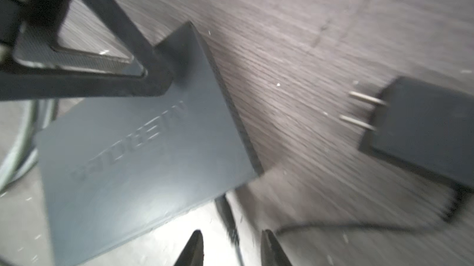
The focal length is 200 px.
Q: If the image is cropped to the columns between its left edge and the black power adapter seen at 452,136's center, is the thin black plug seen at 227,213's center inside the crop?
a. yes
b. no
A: a
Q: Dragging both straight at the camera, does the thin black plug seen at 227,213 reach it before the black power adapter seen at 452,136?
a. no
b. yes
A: a
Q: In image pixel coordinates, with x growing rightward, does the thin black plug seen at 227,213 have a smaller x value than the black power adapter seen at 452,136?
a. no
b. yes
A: b
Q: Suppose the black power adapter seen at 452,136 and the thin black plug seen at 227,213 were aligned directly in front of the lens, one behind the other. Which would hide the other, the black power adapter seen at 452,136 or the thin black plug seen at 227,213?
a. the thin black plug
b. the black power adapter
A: b
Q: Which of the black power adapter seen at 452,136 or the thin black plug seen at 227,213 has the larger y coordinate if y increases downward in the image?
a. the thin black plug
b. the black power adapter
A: a
